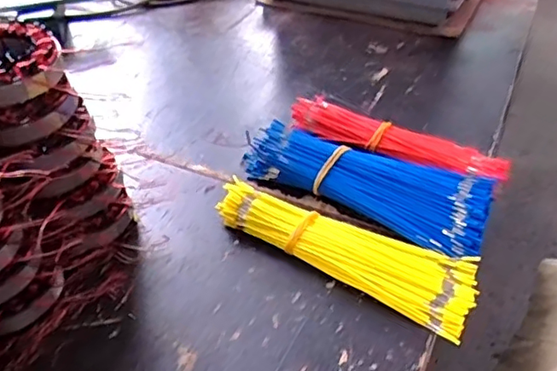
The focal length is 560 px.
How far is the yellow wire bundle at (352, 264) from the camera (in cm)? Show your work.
Edge pixels: (219, 216), (477, 302)
Physical span ≈ 24.2 cm
Span in pixels = √((477 − 219)² + (302 − 216)²) = 272 px
Distance = focal length × physical span ÷ span in pixels = 560 × 24.2 ÷ 272 = 49.8 cm
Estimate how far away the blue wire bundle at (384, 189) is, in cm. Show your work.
Edge pixels: (242, 157), (486, 224)
Physical span ≈ 25.2 cm
Span in pixels = √((486 − 242)² + (224 − 157)²) = 253 px
Distance = focal length × physical span ÷ span in pixels = 560 × 25.2 ÷ 253 = 55.8 cm
